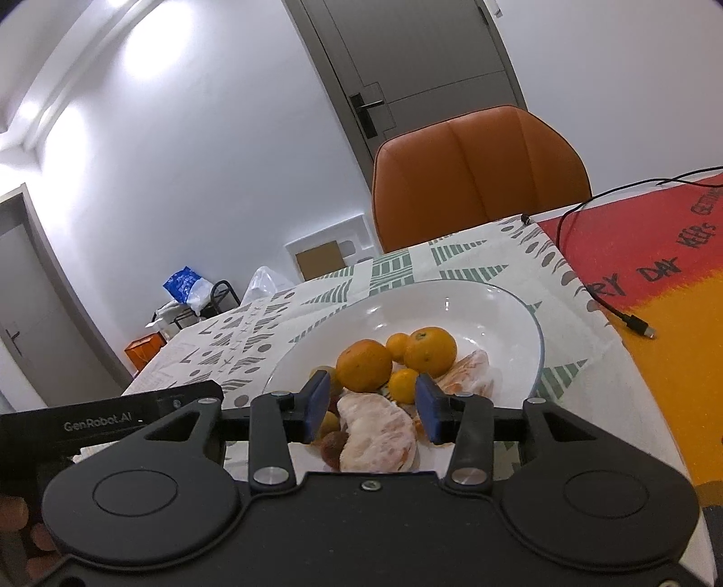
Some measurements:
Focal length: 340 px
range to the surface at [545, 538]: 3.7 cm
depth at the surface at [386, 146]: 68.1 cm
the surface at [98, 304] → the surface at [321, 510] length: 304.7 cm
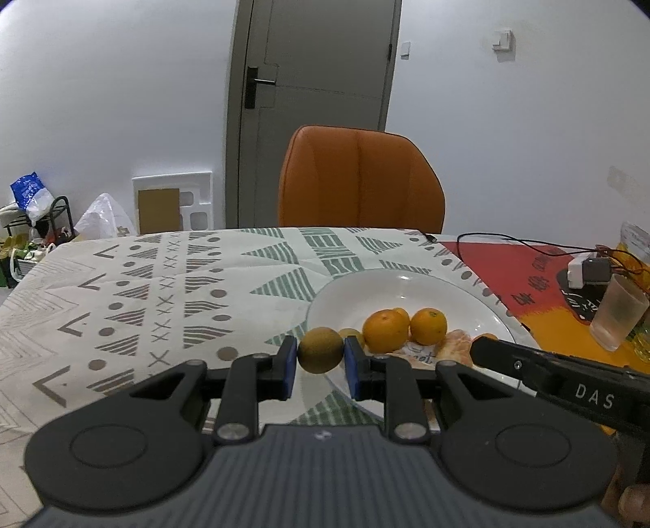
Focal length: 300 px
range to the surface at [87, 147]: 117.1 cm
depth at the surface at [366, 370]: 10.3 cm
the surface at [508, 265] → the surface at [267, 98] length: 139.6 cm
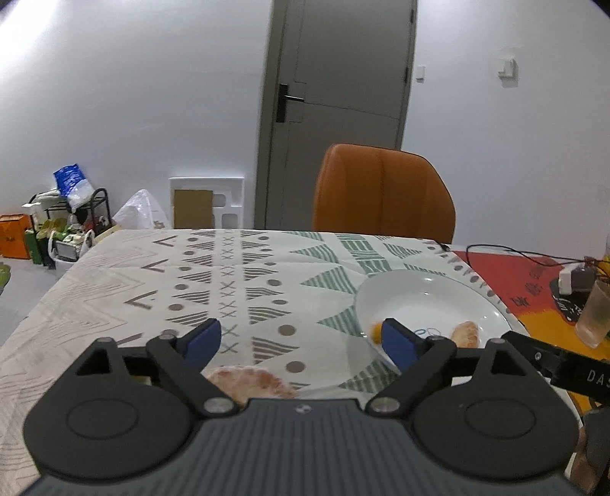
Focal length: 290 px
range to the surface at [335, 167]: 71.9 cm
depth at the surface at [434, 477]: 3.5 cm
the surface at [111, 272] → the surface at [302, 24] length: 163.1 cm
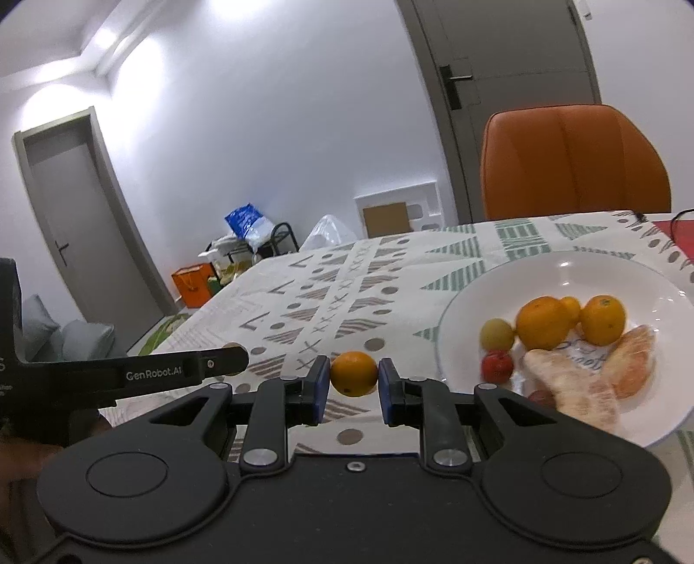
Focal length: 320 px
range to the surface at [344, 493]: 4.8 cm
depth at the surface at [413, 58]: 126.8 cm
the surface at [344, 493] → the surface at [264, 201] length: 206.6 cm
